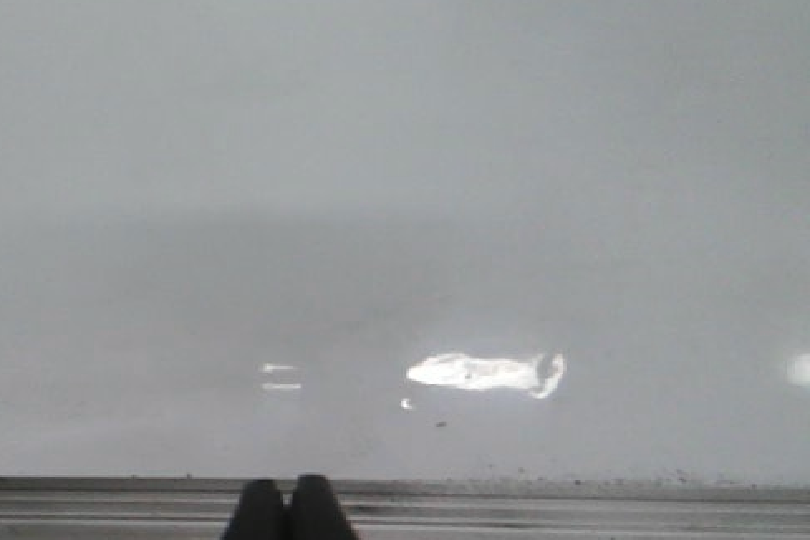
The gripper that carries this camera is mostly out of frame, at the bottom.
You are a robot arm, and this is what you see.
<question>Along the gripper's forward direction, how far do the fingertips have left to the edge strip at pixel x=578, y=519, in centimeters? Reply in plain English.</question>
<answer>The edge strip at pixel x=578, y=519 lies ahead of the gripper tips, along the gripper axis, by 4.0 cm.</answer>
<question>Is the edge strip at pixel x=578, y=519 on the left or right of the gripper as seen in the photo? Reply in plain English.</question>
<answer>Horizontally, the edge strip at pixel x=578, y=519 is offset from the gripper to the right.</answer>
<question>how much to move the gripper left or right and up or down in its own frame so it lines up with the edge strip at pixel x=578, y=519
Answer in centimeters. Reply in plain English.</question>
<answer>Aligning the claw with the edge strip at pixel x=578, y=519 in the end effector's frame takes 5.9 cm right and 2.5 cm down.</answer>
